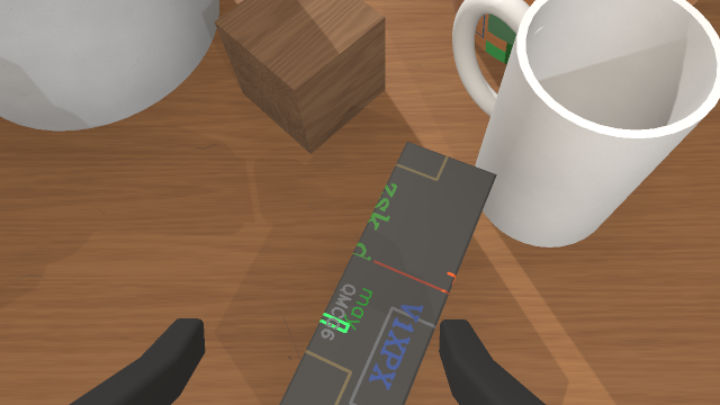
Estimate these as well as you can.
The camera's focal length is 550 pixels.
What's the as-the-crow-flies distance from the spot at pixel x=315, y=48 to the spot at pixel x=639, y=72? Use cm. 13.2 centimetres
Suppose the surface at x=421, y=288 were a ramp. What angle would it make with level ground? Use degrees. 0°
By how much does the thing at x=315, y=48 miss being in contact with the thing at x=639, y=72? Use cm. 3.0 centimetres
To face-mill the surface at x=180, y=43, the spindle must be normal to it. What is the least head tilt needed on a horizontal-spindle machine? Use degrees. 9°
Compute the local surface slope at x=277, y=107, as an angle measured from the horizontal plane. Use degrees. 90°
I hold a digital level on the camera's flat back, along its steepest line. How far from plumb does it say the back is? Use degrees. 66°
